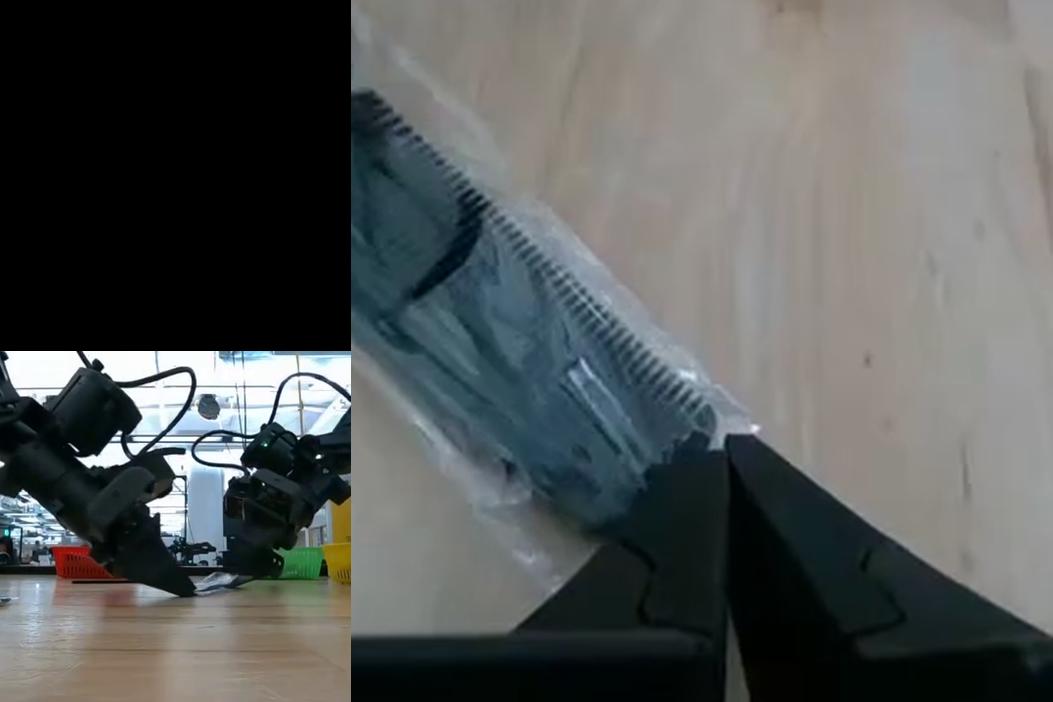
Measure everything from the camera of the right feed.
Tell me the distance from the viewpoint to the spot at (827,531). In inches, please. 3.1 in.
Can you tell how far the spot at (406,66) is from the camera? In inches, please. 4.3 in.
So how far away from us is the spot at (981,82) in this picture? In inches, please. 5.4 in.
